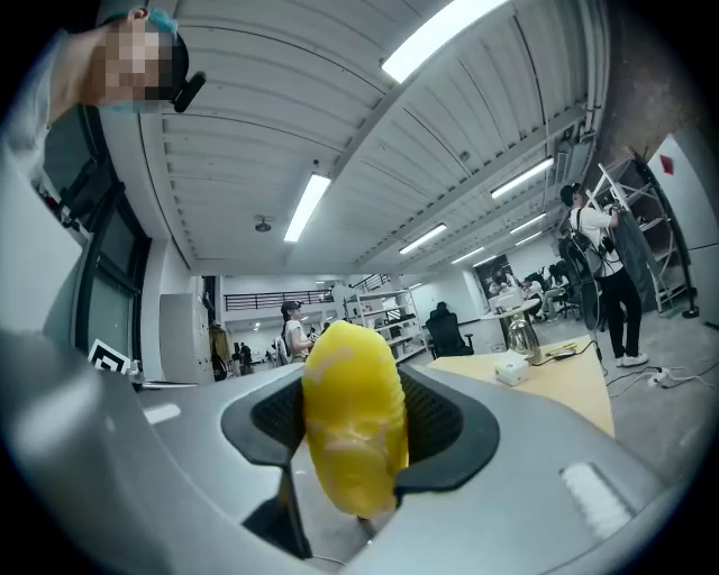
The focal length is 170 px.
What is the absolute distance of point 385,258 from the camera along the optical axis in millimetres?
4638

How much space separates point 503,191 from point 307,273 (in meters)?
4.07

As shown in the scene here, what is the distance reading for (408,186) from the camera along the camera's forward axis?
225.9 cm

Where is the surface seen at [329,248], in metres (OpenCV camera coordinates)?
(-0.626, -0.696, 3.529)

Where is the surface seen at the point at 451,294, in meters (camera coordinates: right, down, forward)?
(2.869, 0.417, 4.916)

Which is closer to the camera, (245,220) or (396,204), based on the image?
(245,220)

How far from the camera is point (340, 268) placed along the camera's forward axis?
4312 millimetres

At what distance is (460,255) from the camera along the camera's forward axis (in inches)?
187.81

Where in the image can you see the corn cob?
[351,427]

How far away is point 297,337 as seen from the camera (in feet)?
5.41

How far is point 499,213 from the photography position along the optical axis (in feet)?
10.53

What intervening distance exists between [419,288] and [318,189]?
4.92m

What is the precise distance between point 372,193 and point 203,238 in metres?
2.72

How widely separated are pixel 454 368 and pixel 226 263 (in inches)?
150.06

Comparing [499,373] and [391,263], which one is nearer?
[499,373]

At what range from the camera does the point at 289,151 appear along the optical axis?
4.469 feet

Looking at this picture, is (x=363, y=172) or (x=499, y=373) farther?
(x=363, y=172)

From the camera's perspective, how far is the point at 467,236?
13.254ft
